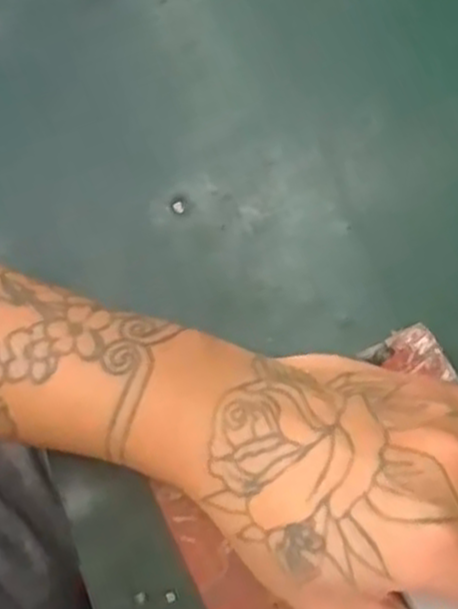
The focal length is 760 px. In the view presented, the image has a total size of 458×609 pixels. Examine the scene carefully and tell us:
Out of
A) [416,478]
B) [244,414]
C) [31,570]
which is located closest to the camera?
[416,478]

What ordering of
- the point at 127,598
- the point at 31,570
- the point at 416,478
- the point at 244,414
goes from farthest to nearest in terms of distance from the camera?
the point at 31,570 → the point at 127,598 → the point at 244,414 → the point at 416,478

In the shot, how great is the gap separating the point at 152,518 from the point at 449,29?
0.916ft

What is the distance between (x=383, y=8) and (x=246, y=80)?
0.268ft

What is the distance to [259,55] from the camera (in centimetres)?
37.9

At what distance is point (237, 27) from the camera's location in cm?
37.9

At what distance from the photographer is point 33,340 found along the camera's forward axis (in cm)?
29.2

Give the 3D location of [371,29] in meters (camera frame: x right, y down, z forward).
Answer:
(0.074, -0.144, 0.378)

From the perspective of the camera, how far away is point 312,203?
0.373m

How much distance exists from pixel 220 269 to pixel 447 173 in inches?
4.87

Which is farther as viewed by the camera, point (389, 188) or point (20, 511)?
point (20, 511)

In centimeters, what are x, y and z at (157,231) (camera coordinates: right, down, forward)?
(-3.3, -3.6, 36.8)

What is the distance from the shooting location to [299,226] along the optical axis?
1.217 feet

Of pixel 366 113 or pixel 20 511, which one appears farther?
pixel 20 511

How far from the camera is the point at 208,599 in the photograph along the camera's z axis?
1.030 ft

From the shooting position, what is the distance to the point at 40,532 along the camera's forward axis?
0.531m

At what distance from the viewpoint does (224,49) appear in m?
0.379

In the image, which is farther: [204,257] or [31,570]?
[31,570]

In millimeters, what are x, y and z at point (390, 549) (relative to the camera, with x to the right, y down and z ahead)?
(51, 74, 243)

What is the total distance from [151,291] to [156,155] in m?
0.067

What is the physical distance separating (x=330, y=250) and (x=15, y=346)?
153 millimetres

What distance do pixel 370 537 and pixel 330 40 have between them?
247 mm

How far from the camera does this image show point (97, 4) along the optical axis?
0.378m
